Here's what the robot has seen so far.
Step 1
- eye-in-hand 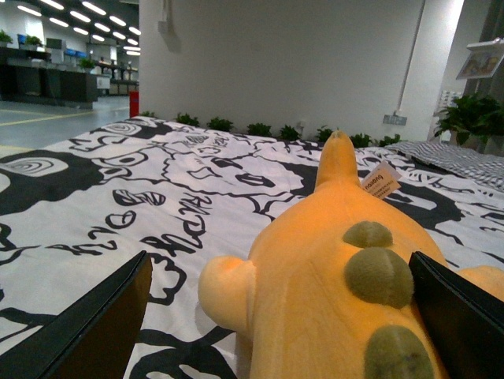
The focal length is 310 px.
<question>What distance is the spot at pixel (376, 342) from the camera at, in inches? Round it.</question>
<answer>Approximately 3 in</answer>
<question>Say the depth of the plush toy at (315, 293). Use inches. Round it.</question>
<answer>Approximately 4 in</answer>
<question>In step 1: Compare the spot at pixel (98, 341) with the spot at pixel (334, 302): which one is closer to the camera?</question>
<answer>The spot at pixel (98, 341)</answer>
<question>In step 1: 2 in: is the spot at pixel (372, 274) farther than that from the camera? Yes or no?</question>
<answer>Yes</answer>
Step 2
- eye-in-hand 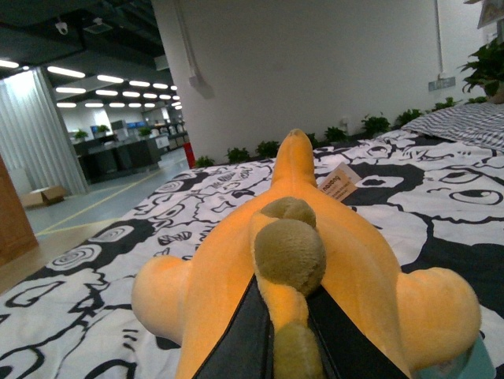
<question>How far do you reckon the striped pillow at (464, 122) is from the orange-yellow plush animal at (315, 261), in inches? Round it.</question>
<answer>Approximately 52 in</answer>
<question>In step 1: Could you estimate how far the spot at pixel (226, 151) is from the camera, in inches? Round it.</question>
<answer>Approximately 35 in</answer>
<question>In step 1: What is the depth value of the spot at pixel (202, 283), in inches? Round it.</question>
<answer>Approximately 7 in</answer>
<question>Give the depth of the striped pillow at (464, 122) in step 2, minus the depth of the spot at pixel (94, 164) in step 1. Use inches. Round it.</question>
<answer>19 in</answer>
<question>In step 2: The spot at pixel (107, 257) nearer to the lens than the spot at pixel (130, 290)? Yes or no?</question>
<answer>No</answer>
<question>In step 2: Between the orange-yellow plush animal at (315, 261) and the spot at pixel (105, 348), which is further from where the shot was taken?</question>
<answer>The spot at pixel (105, 348)</answer>
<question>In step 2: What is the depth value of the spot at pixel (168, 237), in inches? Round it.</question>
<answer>Approximately 29 in</answer>
